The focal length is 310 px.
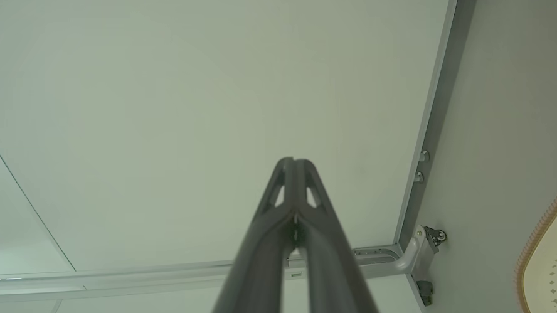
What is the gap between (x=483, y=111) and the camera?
696 mm

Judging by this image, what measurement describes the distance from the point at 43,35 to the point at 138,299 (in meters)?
0.827

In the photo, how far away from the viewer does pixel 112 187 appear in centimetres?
91.5

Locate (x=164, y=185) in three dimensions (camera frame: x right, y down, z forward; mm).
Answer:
(-337, 85, 919)

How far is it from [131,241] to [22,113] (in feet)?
1.668

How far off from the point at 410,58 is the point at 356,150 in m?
0.287

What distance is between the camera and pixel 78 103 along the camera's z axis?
29.93 inches

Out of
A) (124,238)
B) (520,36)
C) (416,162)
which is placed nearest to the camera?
(520,36)

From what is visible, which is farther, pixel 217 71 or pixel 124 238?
pixel 124 238

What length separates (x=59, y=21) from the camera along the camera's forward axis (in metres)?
0.652

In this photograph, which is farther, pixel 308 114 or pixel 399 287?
pixel 399 287

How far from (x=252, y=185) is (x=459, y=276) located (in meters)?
0.642

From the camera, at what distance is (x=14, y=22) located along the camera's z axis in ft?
2.118

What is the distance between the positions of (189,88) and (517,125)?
72.7 cm

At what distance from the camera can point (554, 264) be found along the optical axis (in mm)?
426

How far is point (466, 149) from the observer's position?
772 millimetres

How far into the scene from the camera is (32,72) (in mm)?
709

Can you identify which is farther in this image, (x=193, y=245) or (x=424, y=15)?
(x=193, y=245)

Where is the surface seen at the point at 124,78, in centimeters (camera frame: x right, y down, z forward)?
(-36.8, -18.6, 73.1)

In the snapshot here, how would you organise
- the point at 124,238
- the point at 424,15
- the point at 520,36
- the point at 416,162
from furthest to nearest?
1. the point at 124,238
2. the point at 416,162
3. the point at 424,15
4. the point at 520,36

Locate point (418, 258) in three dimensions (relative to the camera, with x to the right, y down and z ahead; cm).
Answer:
(44.7, 32.5, 98.0)

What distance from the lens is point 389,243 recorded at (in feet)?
3.700

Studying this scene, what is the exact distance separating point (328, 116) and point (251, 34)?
11.42 inches
